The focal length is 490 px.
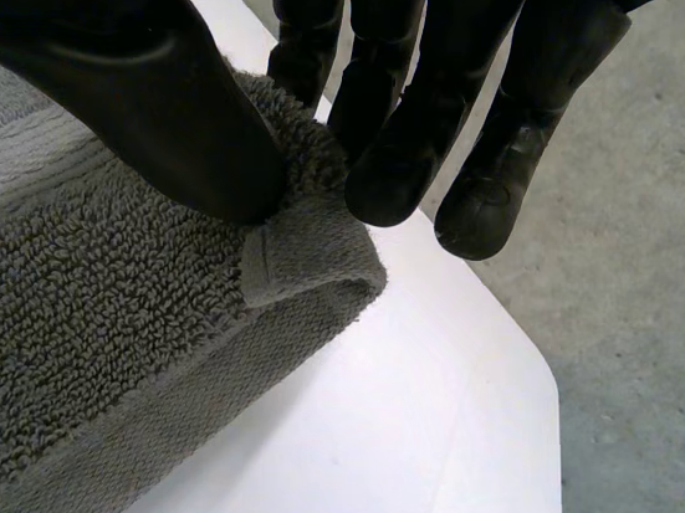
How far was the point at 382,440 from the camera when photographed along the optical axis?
0.284 metres

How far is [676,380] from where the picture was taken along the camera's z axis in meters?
0.552

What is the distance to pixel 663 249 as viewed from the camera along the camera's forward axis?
51.6 cm

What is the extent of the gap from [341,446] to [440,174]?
1.267 feet

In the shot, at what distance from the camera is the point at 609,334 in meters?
0.562

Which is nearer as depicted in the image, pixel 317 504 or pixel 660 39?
pixel 317 504

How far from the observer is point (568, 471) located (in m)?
0.636

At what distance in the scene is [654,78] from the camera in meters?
0.473

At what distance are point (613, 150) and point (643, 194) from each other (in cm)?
5.4

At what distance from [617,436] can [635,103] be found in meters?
0.384

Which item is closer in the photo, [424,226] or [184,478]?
[184,478]

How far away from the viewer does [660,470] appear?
59.0cm

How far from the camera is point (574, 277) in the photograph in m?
0.557

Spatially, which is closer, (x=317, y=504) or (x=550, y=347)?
(x=317, y=504)

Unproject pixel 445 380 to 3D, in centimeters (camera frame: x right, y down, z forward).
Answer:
(7.9, 9.6, 37.9)

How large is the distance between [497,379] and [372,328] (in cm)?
17.4

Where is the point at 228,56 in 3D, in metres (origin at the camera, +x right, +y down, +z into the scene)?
(-0.110, -0.193, 0.468)
